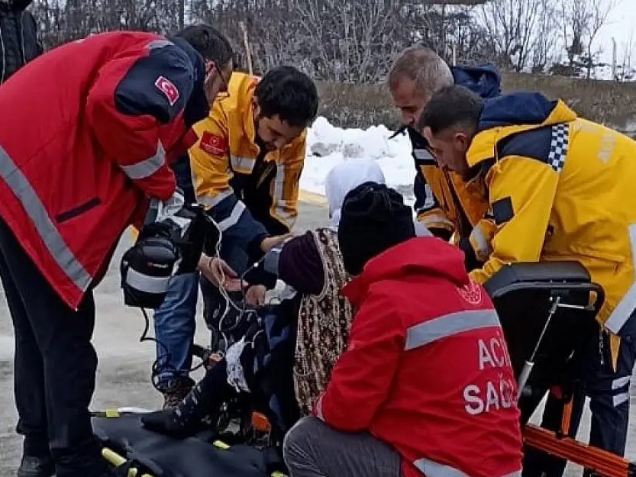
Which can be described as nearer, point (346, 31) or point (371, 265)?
point (371, 265)

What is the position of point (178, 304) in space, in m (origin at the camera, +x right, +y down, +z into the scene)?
(-0.54, 0.26, 4.30)

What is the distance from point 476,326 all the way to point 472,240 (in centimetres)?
94

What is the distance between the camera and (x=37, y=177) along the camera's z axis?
3.14 metres

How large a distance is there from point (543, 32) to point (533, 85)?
6854mm

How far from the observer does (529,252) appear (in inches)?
129

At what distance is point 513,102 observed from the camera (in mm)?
3444

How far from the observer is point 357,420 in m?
2.79

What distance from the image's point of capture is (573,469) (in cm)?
402

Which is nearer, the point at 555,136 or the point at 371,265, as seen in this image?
the point at 371,265

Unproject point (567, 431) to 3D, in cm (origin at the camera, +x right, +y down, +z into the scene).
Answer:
(79, 62, 351)

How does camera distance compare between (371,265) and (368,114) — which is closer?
(371,265)

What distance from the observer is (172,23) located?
73.7 ft

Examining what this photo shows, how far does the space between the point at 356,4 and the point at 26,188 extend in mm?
17294

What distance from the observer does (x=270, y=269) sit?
11.6ft

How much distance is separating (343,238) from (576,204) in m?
0.87

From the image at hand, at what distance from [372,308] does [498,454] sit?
47cm

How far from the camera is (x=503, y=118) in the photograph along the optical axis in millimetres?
3404

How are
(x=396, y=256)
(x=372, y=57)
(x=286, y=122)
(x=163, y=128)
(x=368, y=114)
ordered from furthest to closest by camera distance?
1. (x=372, y=57)
2. (x=368, y=114)
3. (x=286, y=122)
4. (x=163, y=128)
5. (x=396, y=256)

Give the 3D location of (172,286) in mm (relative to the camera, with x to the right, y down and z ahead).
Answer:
(-564, 187, 4332)

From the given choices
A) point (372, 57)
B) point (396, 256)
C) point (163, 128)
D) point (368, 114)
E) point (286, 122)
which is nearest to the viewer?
point (396, 256)

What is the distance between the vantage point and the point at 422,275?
2.68 meters

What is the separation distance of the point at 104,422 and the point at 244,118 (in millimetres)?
1206
